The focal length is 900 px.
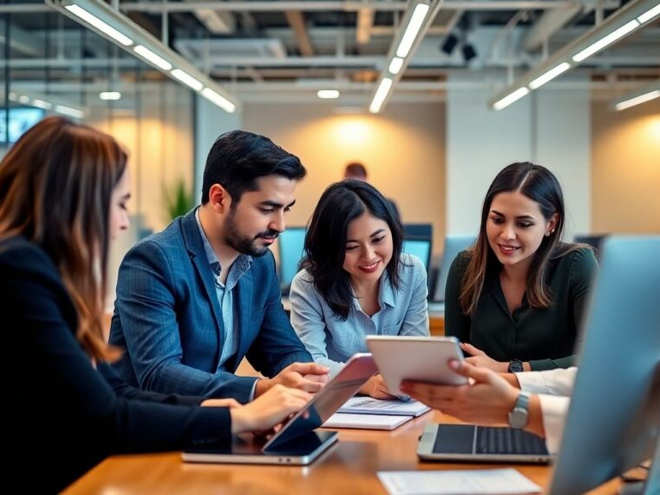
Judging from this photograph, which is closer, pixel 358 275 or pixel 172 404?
pixel 172 404

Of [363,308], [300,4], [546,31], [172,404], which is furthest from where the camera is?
[546,31]

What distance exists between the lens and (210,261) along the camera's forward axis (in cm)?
265

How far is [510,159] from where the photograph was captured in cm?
1137

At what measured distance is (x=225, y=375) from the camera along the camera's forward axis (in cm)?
240

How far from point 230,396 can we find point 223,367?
1.40 ft

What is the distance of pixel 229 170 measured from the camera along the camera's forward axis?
2668 millimetres

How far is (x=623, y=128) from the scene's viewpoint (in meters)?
11.0

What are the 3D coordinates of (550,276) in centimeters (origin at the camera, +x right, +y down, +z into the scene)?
(72, 9, 292)

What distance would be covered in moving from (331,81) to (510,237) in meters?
9.99

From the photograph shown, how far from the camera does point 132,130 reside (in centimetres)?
964

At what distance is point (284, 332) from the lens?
9.31ft

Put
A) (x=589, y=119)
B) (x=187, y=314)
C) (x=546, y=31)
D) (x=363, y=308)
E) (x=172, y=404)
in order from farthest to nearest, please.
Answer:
(x=589, y=119)
(x=546, y=31)
(x=363, y=308)
(x=187, y=314)
(x=172, y=404)

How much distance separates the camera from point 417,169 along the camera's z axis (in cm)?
1236

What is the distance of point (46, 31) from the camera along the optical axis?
7.42 meters

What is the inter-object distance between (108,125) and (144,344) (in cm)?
674

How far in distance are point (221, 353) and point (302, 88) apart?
359 inches

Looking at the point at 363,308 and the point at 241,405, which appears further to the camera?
the point at 363,308

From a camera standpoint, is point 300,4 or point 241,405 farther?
point 300,4

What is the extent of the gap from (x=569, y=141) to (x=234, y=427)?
32.7 feet

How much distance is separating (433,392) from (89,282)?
71 centimetres

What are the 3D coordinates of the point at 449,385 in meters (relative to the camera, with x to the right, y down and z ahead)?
(0.24, 0.27, 1.77)

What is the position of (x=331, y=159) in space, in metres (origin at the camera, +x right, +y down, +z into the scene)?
(0.02, -1.22, 12.44)
